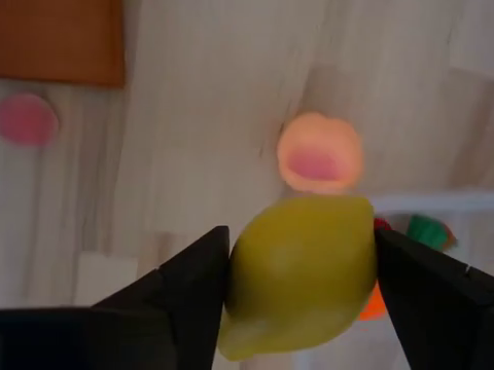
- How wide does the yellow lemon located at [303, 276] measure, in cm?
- Around 4.0cm, I'd say.
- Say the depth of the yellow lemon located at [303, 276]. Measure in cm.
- I'd say 8.4cm.
